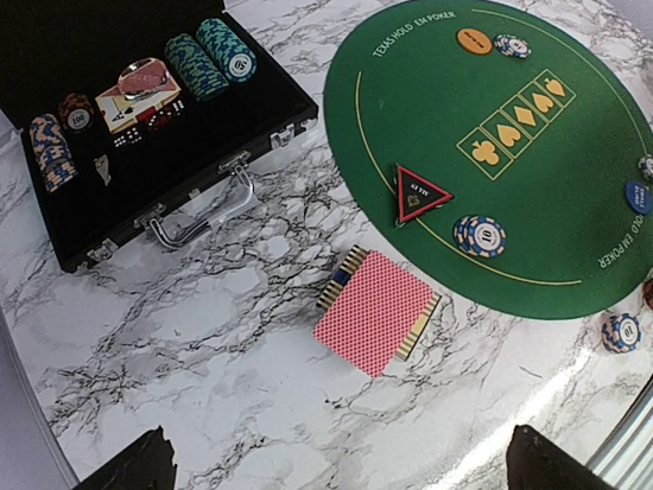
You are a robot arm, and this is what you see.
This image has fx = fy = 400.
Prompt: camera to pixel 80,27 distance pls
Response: Approx. 33.0 centimetres

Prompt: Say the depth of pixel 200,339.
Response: Approx. 33.7 centimetres

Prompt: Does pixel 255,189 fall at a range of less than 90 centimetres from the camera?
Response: Yes

